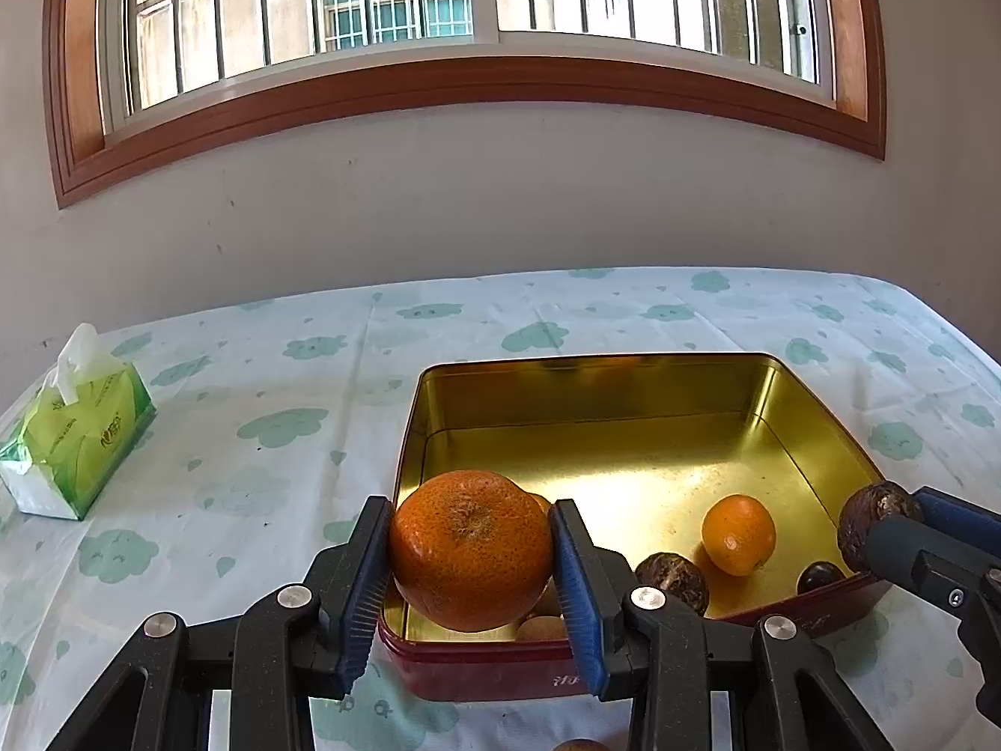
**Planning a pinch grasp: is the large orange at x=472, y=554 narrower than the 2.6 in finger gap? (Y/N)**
Y

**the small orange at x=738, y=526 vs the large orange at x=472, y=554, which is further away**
The small orange is more distant.

